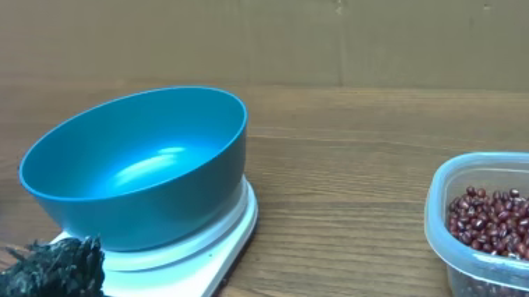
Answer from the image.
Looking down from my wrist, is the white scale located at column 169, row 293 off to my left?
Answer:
yes
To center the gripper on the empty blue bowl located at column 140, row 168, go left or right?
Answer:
left
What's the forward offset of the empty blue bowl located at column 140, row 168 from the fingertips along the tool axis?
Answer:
roughly 278 mm
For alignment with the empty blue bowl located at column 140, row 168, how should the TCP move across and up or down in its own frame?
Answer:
left: 172 mm, then down: 160 mm
